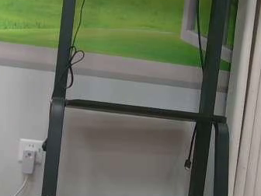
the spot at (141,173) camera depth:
1.174 meters
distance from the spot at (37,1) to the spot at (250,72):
0.808 meters
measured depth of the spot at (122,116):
1.159 meters
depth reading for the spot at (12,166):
1.079 meters
